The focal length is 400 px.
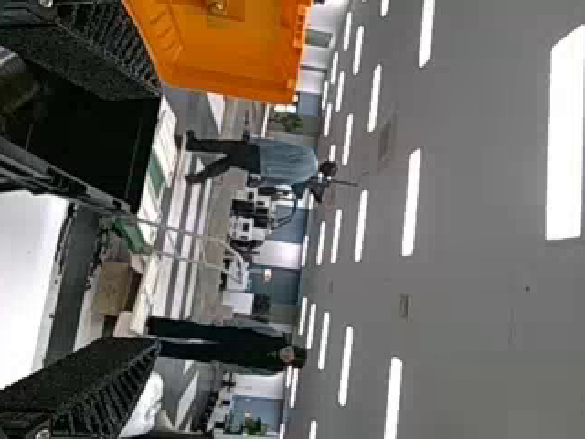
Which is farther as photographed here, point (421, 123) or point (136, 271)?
point (421, 123)

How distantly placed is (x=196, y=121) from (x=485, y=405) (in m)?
4.201

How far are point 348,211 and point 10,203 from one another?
8.297m

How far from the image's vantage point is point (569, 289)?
2074 millimetres

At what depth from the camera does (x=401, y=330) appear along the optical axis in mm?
4543

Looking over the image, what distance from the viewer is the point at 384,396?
4.698 meters

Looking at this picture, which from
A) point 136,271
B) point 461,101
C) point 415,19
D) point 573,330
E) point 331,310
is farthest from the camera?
point 331,310

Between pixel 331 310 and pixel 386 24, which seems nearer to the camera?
pixel 386 24

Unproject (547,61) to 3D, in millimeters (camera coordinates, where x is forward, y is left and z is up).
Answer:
(2596, -1740, 1081)

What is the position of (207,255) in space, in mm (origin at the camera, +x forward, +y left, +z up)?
(7338, 1541, -652)

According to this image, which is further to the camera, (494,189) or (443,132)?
(443,132)

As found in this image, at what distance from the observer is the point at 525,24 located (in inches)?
115.59

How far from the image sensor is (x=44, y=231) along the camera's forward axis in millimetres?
573

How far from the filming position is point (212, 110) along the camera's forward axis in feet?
19.581

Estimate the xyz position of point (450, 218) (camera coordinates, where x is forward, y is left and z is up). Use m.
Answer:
(3.686, -1.501, 0.009)

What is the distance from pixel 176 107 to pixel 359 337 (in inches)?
173.12

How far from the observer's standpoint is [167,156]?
315.6 cm

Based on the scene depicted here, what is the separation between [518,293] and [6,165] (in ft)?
9.338

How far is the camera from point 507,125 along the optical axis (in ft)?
9.755

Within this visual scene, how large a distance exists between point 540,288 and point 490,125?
1516 mm

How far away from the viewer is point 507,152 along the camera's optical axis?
2.911 metres

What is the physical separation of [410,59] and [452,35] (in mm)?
1473

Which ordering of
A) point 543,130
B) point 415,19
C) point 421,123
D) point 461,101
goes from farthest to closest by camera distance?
point 415,19 → point 421,123 → point 461,101 → point 543,130
